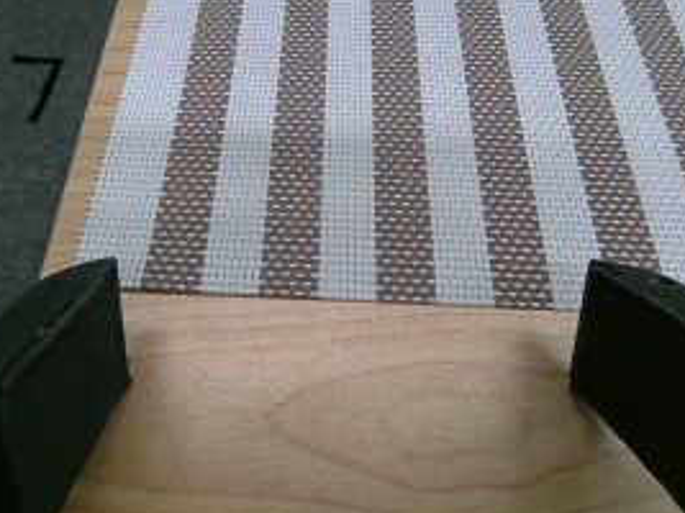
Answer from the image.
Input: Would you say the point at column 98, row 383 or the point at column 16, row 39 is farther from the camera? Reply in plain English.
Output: Out of the point at column 98, row 383 and the point at column 16, row 39, the one further from the camera is the point at column 16, row 39.
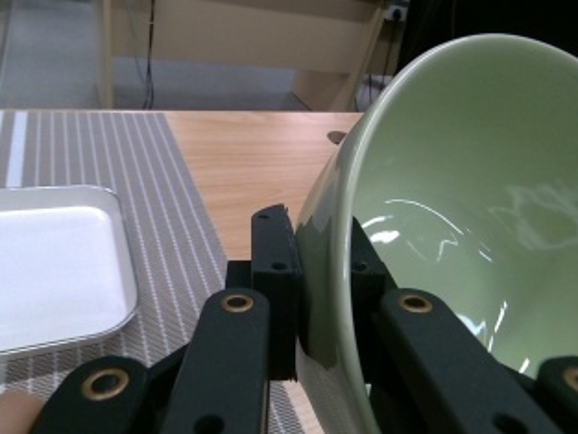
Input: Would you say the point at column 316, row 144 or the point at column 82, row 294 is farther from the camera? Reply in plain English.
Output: Out of the point at column 316, row 144 and the point at column 82, row 294, the one further from the camera is the point at column 316, row 144.
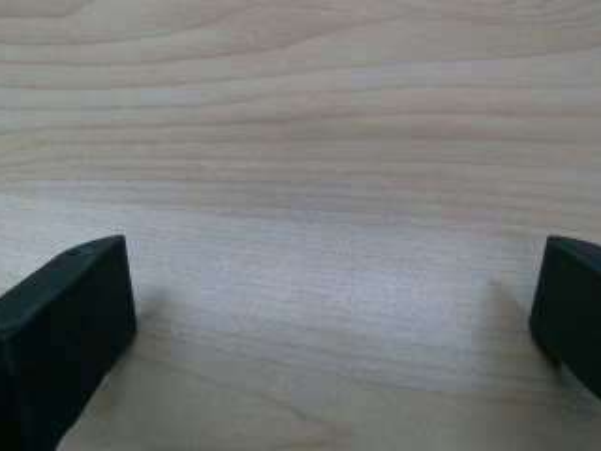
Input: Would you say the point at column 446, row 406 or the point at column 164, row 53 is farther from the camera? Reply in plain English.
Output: Out of the point at column 446, row 406 and the point at column 164, row 53, the one further from the camera is the point at column 164, row 53.
